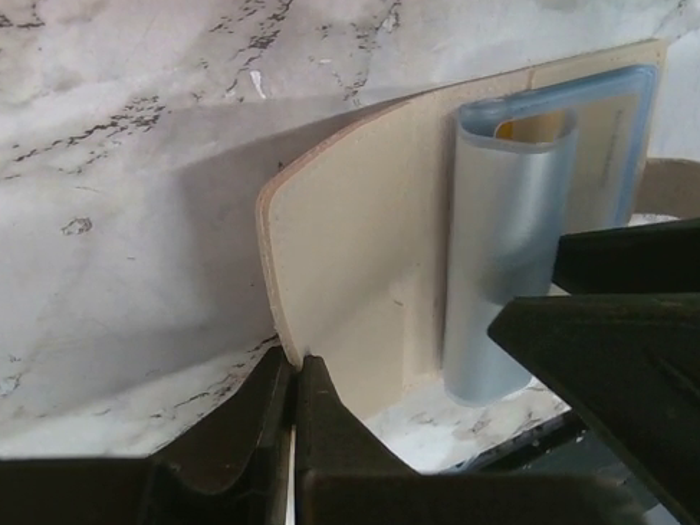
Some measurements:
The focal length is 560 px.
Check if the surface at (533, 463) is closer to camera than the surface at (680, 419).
No
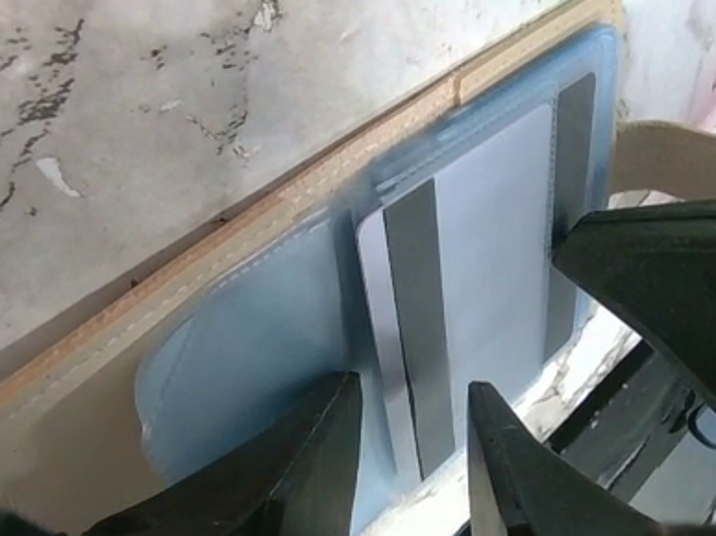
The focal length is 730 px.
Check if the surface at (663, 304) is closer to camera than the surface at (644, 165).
Yes
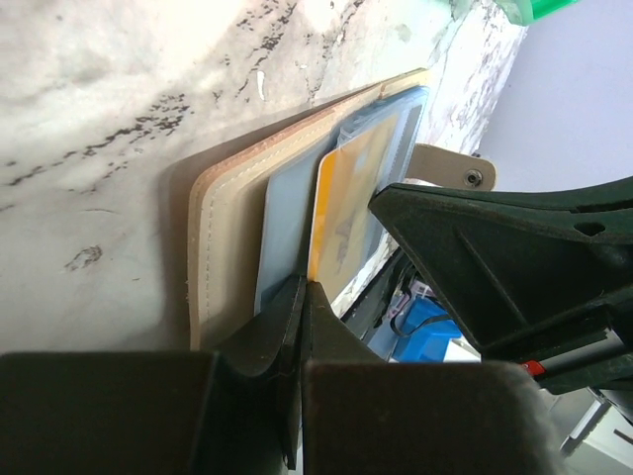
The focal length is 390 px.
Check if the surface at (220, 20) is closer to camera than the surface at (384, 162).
Yes
